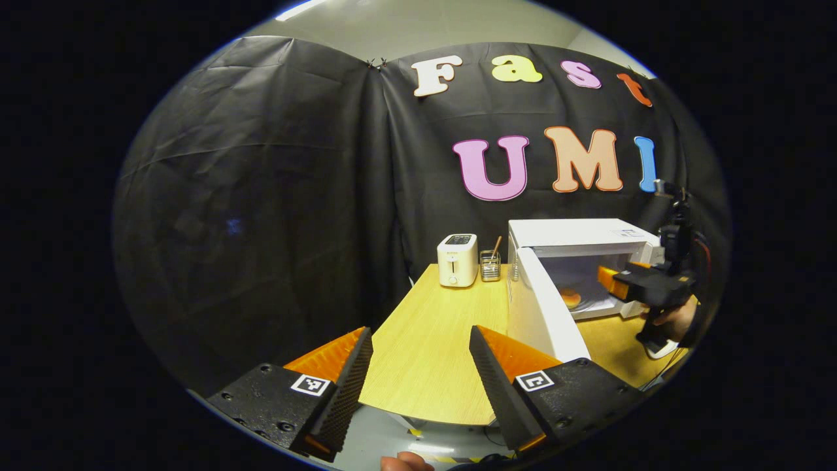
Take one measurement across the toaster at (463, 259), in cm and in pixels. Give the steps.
Real size ≈ 13.3 cm
Edge pixels: (438, 261), (477, 259)
Apparent size = √((477 - 438)² + (261 - 259)²) = 39 px
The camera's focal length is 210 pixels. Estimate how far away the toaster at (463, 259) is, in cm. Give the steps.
Distance = focal length × real size / apparent size = 210 × 13.3 / 39 = 71.6 cm
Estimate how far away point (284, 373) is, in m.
0.06
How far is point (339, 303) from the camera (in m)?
0.62
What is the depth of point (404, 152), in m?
0.89
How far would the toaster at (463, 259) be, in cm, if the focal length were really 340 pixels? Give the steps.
Distance = focal length × real size / apparent size = 340 × 13.3 / 39 = 115.9 cm
